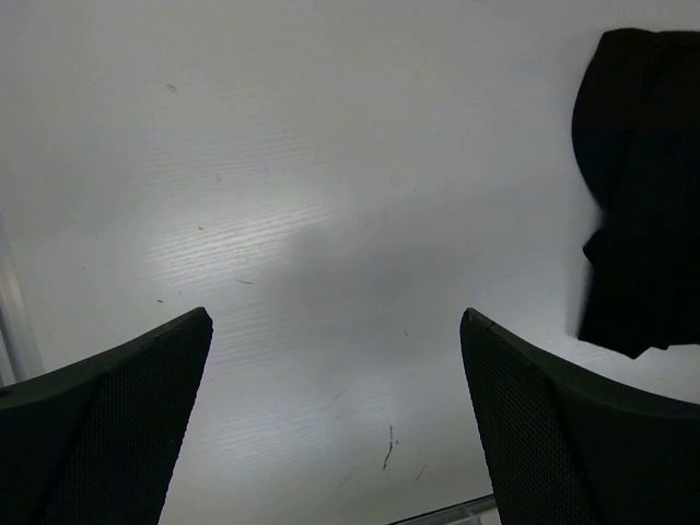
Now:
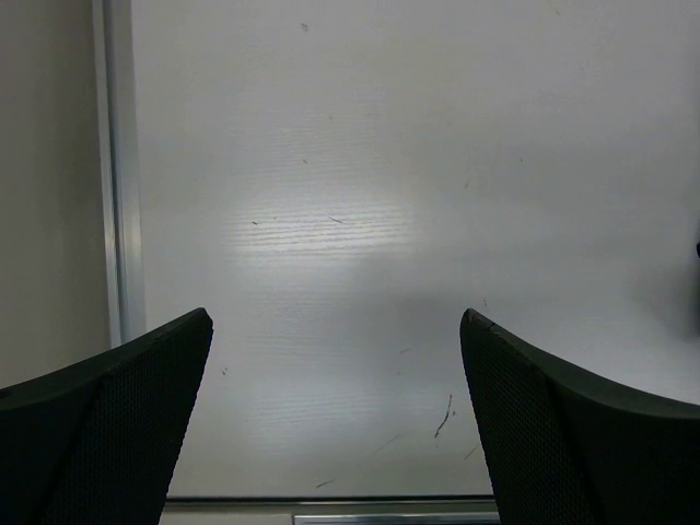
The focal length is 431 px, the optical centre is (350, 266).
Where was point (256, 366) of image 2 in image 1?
[193, 445]
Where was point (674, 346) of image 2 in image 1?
[577, 335]
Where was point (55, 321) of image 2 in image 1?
out of view
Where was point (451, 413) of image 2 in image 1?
[394, 443]
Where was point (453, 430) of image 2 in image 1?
[399, 459]
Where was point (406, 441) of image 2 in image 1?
[357, 479]
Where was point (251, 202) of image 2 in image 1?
[151, 281]
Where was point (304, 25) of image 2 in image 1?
[170, 86]
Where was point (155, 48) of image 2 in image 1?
[4, 132]
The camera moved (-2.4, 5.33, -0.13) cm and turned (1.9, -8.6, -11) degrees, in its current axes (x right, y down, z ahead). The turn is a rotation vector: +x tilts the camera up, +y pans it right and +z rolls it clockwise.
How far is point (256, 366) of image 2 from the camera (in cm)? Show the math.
Same point in image 1: (193, 445)
Lens distortion: small
Corrected for the turn = (193, 445) rotated by (-1.9, 8.6, 11) degrees = (230, 427)
Disparity in y = 427 - 366 = 61 px
Pixels from centre = 427 - 266 = 161 px
Depth = (focal length * move down - pixels from centre * move ahead) / disparity = (431 * 5.33 - 161 * (-0.13)) / 61 = (2297.23 - (-20.93)) / 61 = 2318.16 / 61 = 38.0 cm
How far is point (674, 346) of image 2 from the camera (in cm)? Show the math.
Same point in image 1: (577, 335)
Lens distortion: small
Corrected for the turn = (577, 335) rotated by (-1.9, 8.6, 11) degrees = (648, 410)
Disparity in y = 410 - 346 = 64 px
Pixels from centre = 410 - 266 = 144 px
Depth = (focal length * move down - pixels from centre * move ahead) / disparity = (431 * 5.33 - 144 * (-0.13)) / 64 = (2297.23 - (-18.72)) / 64 = 2315.95 / 64 = 36.2 cm
